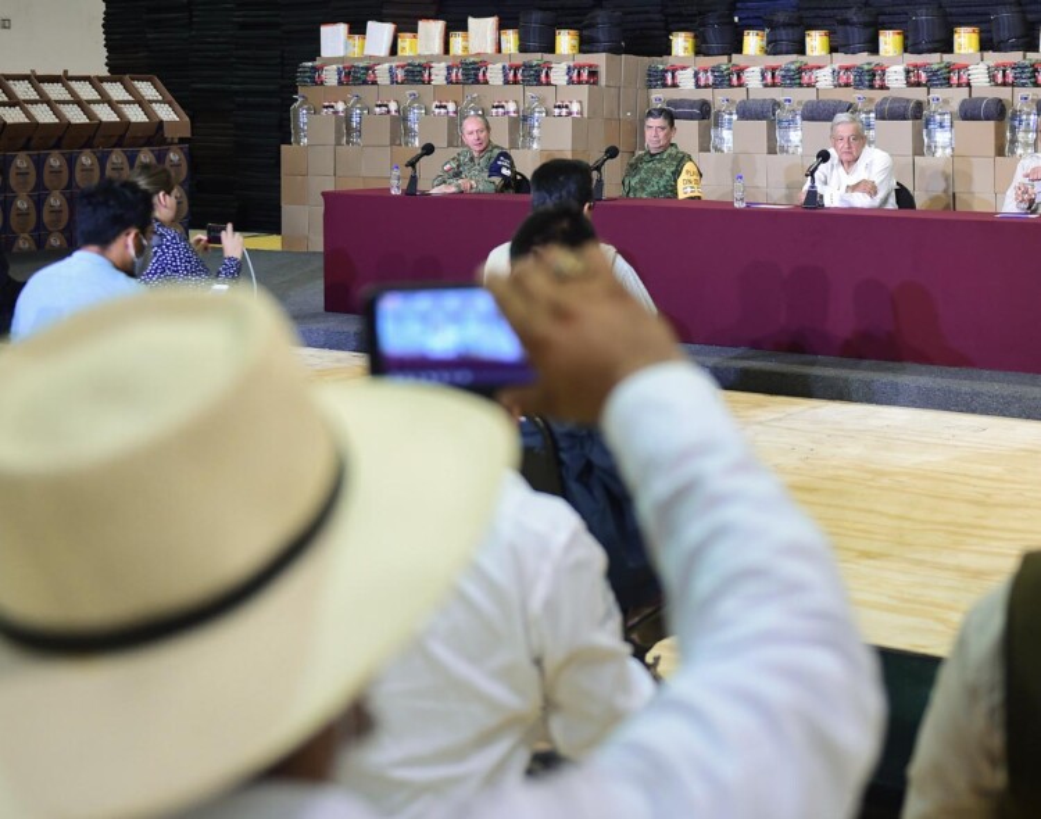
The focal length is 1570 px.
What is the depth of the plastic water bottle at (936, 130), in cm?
893.0
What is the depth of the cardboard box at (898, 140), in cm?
903.9
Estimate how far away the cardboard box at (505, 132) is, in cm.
1057.8
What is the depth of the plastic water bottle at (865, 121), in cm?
932.8
